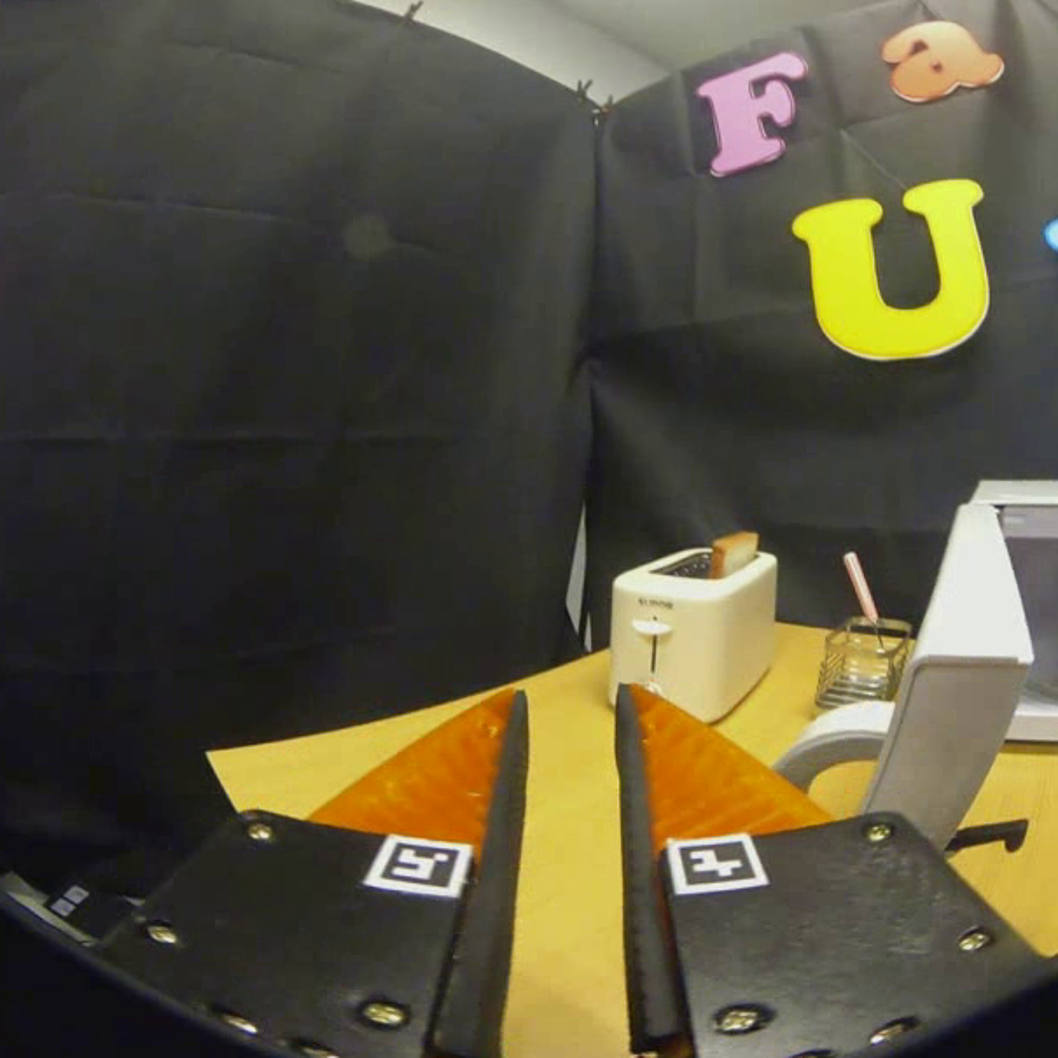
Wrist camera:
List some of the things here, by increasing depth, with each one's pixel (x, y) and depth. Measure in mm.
- white toaster: [700, 642], 468 mm
- yellow letter U: [850, 308], 743 mm
- pink letter F: [742, 102], 898 mm

